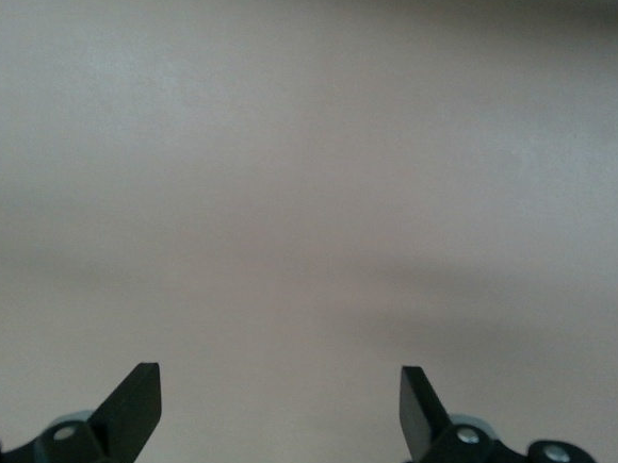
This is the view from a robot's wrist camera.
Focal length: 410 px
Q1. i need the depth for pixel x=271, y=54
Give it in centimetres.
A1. 52.9

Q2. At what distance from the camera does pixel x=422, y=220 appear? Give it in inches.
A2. 22.2

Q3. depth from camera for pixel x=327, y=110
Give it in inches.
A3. 21.3

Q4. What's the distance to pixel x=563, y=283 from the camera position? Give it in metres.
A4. 0.574

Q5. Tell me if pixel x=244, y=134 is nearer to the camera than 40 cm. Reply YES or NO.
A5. NO

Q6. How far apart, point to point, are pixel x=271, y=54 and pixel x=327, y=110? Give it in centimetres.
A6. 10.2

